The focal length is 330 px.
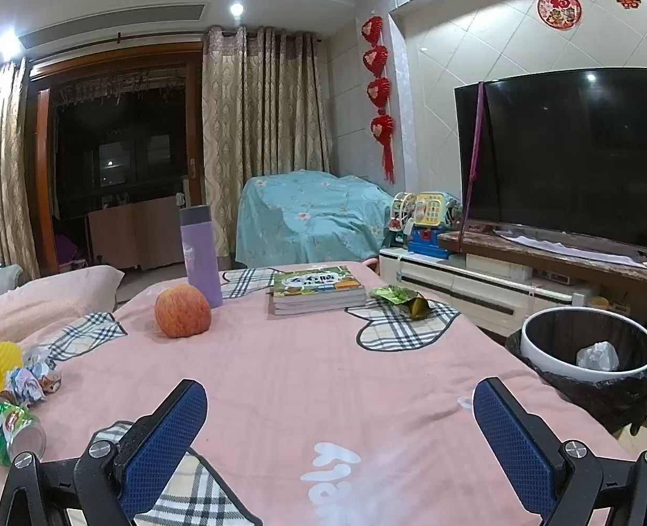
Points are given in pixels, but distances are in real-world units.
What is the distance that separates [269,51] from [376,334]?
2748 millimetres

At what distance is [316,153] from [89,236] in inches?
107.84

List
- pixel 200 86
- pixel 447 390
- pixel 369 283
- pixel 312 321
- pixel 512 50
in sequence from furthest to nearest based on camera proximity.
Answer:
pixel 200 86 → pixel 512 50 → pixel 369 283 → pixel 312 321 → pixel 447 390

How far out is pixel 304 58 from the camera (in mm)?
2513

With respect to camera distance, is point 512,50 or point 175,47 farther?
point 175,47

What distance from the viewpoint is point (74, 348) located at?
16.34 inches

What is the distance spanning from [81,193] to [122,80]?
1385 mm

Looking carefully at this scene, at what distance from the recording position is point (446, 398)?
0.281 m

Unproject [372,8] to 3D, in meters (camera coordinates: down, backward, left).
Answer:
(-1.896, -1.850, -0.329)

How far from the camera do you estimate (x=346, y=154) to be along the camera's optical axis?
2673mm

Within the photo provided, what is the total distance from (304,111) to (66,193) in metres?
2.824

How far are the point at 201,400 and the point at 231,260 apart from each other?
8.303 feet

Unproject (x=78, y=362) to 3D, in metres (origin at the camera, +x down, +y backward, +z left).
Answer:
(0.141, -0.375, 0.375)

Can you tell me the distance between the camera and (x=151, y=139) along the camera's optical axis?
10.505 feet

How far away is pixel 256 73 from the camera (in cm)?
234.8

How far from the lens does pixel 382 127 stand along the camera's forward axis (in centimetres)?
200.0

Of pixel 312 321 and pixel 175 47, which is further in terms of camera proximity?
pixel 175 47

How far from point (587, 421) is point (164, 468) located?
0.325 meters

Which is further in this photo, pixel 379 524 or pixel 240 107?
pixel 240 107

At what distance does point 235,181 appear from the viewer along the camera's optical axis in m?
2.451

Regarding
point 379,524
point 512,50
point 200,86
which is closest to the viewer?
point 379,524

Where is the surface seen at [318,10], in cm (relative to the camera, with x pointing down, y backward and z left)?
(-208.2, -208.8, 6.4)

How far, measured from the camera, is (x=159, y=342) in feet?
1.461
